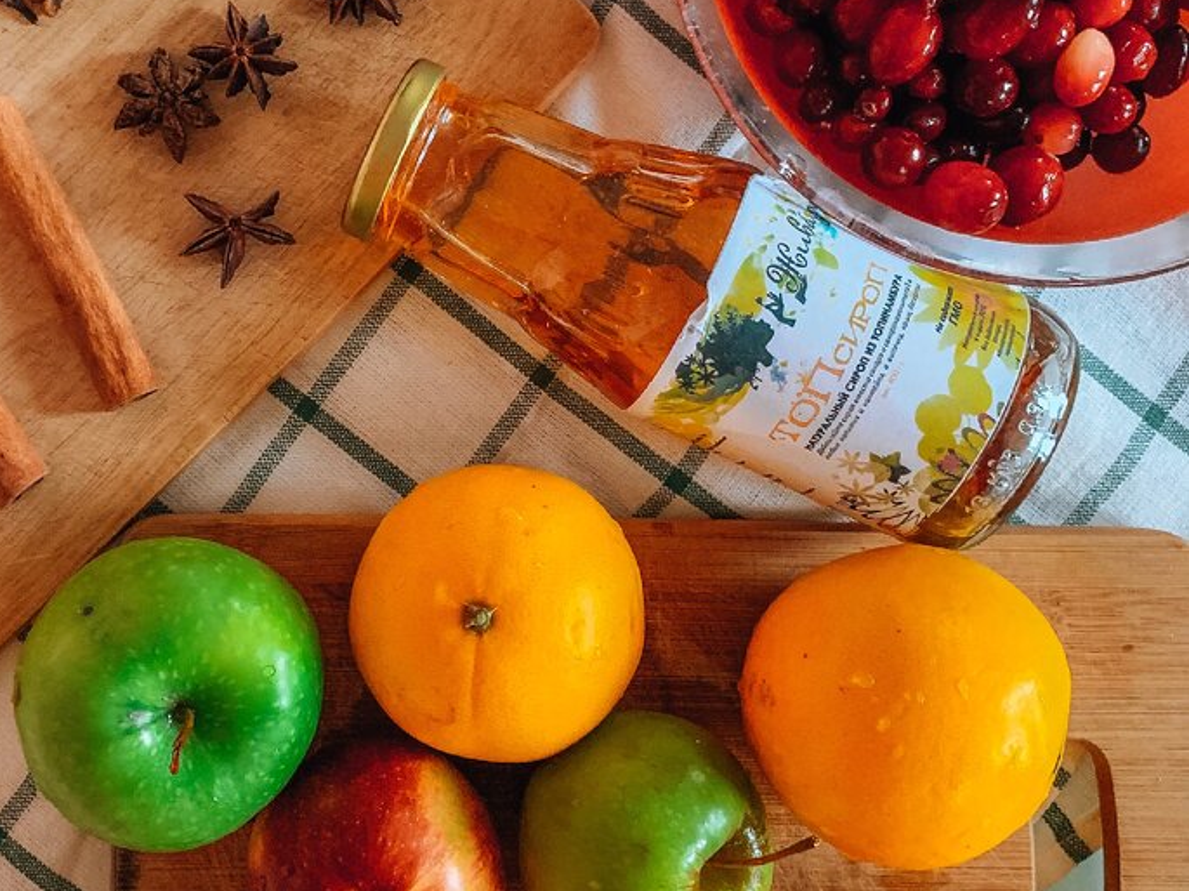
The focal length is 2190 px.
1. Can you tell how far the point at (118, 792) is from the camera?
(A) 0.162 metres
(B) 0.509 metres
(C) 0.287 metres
B
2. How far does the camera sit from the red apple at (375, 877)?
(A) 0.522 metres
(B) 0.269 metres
A
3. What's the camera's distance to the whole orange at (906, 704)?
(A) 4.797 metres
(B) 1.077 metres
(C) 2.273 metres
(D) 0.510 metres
D
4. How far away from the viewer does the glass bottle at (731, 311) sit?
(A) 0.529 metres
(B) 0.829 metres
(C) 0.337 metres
A
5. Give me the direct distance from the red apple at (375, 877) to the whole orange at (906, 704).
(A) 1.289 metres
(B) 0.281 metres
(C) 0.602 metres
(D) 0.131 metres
D
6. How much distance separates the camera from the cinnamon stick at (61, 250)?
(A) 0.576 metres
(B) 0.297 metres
A
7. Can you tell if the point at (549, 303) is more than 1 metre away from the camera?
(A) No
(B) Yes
A
